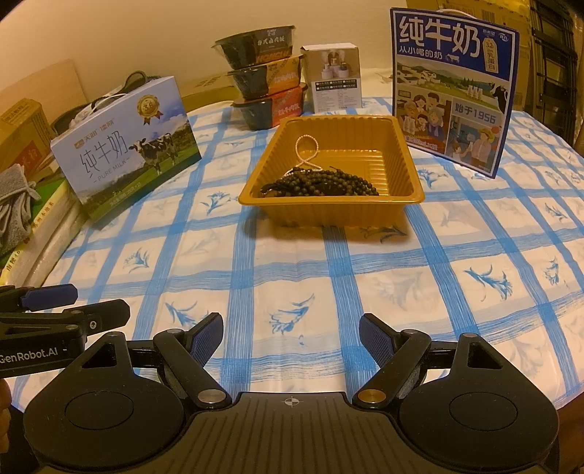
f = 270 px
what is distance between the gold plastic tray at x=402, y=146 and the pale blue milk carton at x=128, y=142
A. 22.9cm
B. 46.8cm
B.
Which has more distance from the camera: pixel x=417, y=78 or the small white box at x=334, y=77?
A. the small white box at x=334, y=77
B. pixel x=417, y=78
A.
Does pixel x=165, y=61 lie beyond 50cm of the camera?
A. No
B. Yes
B.
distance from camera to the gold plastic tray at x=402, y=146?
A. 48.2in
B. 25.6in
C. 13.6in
C.
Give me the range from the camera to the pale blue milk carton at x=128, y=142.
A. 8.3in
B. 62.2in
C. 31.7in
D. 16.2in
D.
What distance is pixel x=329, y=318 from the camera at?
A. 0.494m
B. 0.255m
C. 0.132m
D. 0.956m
B.
